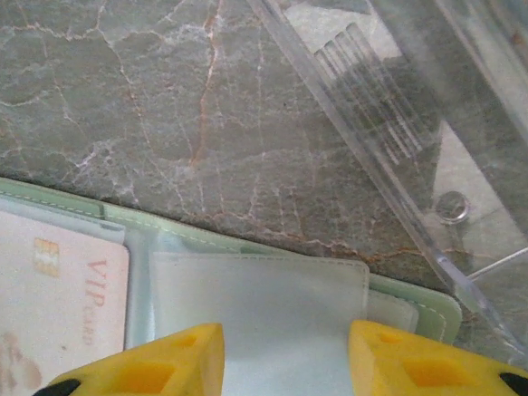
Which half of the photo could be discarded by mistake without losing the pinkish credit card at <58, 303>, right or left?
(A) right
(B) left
(A)
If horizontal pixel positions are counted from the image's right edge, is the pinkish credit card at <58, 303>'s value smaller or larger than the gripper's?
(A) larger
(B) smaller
(A)
